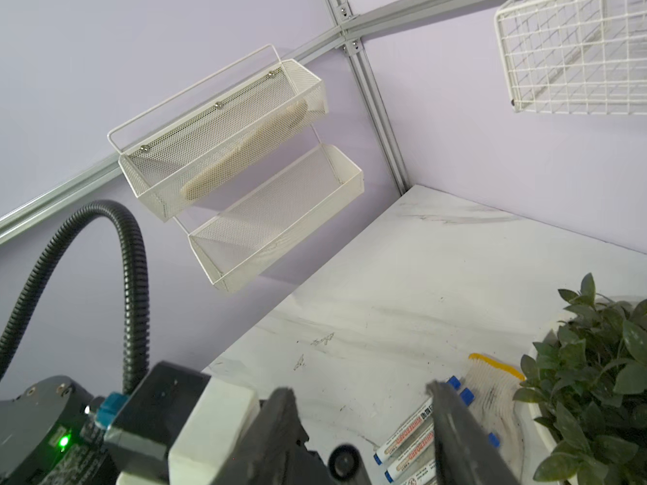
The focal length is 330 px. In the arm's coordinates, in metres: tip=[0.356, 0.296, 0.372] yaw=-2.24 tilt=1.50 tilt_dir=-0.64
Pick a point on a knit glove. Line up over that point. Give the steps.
Knit glove: at (496, 382)
Going straight down, the gripper lands: below the picture
Error right in the picture: about 0.055 m
Error up in the picture: about 0.193 m
Picture right, in the arm's axes = (cos(yaw), sin(yaw)) = (cos(-2.24), sin(-2.24)) = (-0.620, -0.784)
Picture up, in the arm's axes = (-sin(yaw), cos(yaw)) = (0.784, -0.620)
Move = error right * picture right + error up * picture up = 0.055 * (-0.620, -0.784) + 0.193 * (0.784, -0.620) = (0.117, -0.163) m
Goal = tip + move = (0.356, 0.296) + (0.117, -0.163) = (0.473, 0.133) m
Length of the move = sqrt(0.117^2 + (-0.163)^2) = 0.201 m
Lined up before the move (within 0.02 m)? 0.201 >= 0.02, so no
